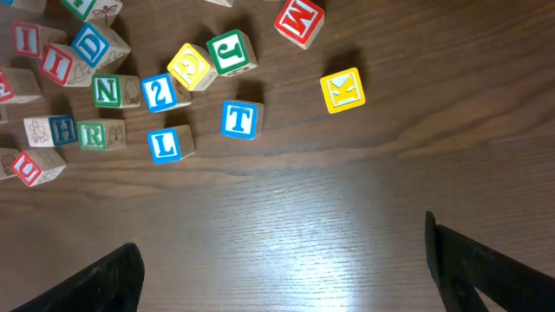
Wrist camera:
Operator: Not the length, the width: how wide is the yellow block at x=342, y=85?
Robot: 3.1 cm.
